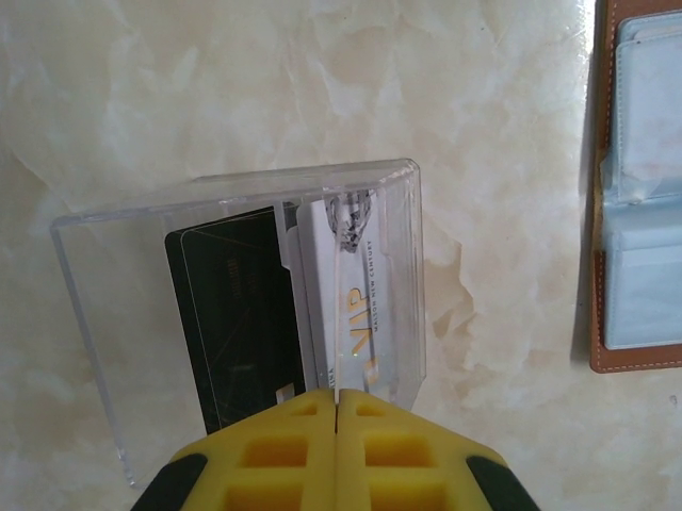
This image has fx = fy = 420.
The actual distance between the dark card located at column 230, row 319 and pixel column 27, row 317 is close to 5.2 inches.
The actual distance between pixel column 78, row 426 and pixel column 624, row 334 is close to 10.8 inches.
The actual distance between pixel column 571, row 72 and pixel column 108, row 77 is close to 7.2 inches.
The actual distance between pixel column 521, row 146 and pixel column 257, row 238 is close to 4.4 inches.
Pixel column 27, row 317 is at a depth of 8.0 inches.
